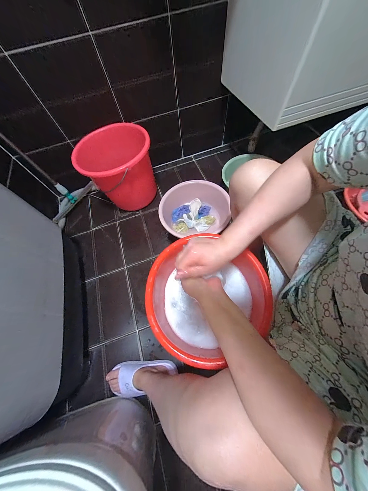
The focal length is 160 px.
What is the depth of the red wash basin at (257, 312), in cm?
51.0
